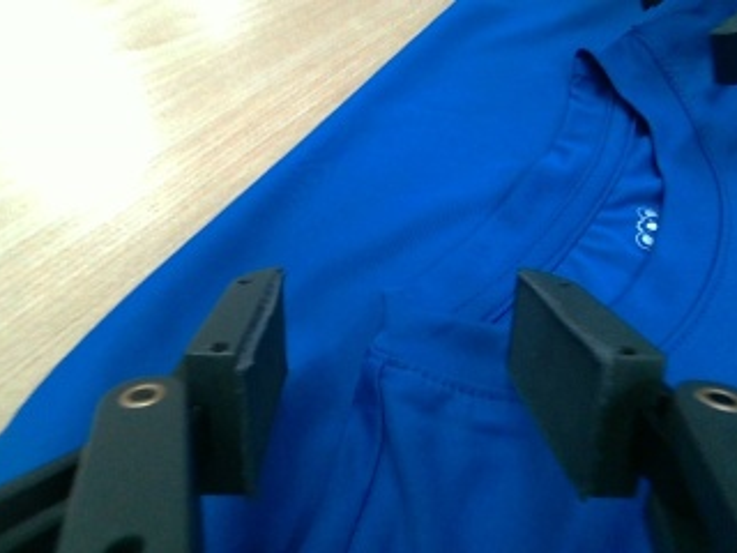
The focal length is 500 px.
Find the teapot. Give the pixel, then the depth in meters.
can't see any teapot

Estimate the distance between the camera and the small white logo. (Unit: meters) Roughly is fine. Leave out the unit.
0.15

